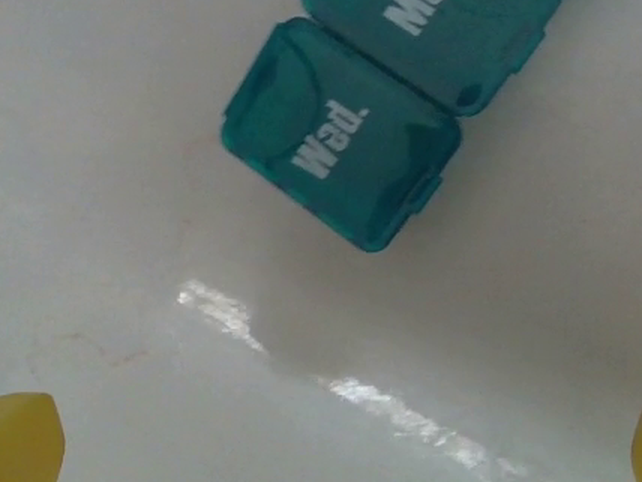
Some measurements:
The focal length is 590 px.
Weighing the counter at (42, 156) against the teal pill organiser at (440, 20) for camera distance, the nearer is the teal pill organiser.
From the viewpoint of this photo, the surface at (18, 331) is 16 cm away.
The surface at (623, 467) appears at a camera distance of 12 cm.
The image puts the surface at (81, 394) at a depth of 15 cm.
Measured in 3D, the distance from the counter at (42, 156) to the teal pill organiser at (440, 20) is 10 cm.
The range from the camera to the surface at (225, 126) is 11 cm.
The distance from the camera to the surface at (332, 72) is 10 cm.
